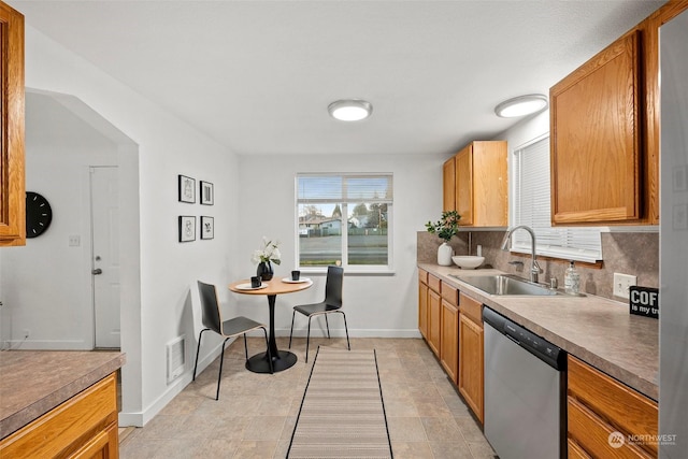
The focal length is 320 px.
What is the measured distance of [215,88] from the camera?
2139 millimetres

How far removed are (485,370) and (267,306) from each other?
109 inches

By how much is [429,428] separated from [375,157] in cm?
294

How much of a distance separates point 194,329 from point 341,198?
2238 millimetres

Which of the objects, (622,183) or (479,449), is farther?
(479,449)

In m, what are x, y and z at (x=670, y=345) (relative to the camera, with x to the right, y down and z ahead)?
(0.77, 0.28, 0.76)

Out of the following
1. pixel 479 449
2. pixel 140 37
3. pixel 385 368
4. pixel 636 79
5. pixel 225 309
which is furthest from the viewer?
pixel 225 309

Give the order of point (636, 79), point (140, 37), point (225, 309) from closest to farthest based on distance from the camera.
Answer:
point (636, 79)
point (140, 37)
point (225, 309)

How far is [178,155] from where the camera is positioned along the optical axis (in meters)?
2.74

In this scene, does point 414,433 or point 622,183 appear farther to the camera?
point 414,433

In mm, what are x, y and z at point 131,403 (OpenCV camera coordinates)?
(-1470, 1206, 2215)

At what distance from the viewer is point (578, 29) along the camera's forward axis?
149cm

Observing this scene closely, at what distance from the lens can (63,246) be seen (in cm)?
347

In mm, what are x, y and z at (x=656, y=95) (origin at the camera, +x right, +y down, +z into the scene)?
(1180, -508, 1209)

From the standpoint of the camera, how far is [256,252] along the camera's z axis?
3.42 m

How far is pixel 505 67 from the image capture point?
184cm

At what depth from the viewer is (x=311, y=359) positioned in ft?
11.0

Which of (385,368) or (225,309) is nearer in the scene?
(385,368)

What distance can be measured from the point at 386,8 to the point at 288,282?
261 centimetres

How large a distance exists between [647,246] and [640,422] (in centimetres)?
111

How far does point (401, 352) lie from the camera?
3549mm

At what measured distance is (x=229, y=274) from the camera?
152 inches

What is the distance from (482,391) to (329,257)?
2.51m
